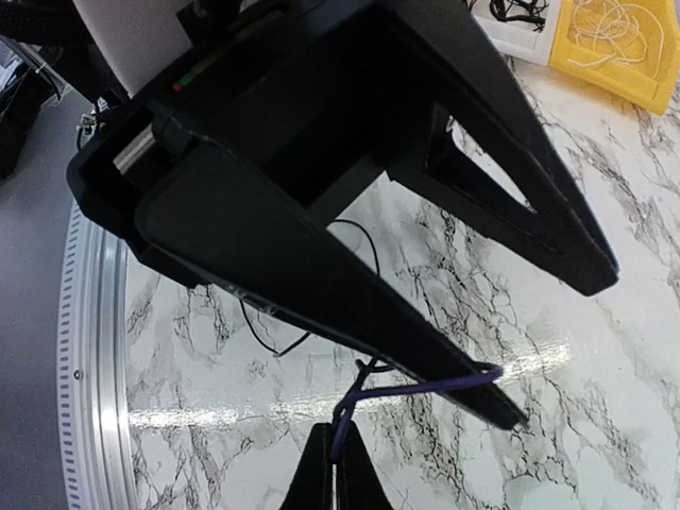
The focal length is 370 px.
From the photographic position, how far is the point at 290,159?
0.096 metres

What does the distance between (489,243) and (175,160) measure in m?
0.238

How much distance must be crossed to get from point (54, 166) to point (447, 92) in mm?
634

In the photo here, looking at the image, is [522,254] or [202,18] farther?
[522,254]

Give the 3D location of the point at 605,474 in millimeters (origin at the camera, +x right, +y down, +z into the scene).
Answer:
(190, 154, 172)

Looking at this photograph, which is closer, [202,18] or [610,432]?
[202,18]

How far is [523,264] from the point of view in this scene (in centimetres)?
24.1

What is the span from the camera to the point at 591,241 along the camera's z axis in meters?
0.064

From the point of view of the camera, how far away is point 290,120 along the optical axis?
74 millimetres

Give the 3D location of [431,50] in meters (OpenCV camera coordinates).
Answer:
(0.020, -0.041, 0.065)

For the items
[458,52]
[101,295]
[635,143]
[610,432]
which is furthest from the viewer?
[101,295]

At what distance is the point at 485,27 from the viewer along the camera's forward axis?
10.85 inches

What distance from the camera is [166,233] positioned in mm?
54

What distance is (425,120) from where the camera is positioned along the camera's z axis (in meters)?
0.084

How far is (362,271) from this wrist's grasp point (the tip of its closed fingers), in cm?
6.1

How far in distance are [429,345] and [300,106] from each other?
5.4 centimetres

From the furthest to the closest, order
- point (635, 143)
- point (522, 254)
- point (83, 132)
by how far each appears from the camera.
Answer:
point (83, 132), point (635, 143), point (522, 254)

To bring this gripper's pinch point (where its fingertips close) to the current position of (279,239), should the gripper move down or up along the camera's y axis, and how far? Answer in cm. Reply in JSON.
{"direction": "up", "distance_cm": 5.4}

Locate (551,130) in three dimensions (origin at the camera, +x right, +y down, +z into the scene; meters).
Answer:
(0.193, -0.107, 0.269)

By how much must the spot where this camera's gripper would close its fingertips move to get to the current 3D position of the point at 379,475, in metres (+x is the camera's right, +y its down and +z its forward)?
(0.032, 0.101, 0.124)

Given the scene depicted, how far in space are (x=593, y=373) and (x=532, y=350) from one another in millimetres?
51

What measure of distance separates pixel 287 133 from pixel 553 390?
0.238 m

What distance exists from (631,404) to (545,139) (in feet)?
0.799

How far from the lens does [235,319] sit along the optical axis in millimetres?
287

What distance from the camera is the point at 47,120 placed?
0.553 metres

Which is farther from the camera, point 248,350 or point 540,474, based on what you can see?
point 248,350

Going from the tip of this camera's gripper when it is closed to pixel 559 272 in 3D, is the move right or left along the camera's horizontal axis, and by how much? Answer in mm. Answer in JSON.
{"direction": "right", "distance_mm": 57}
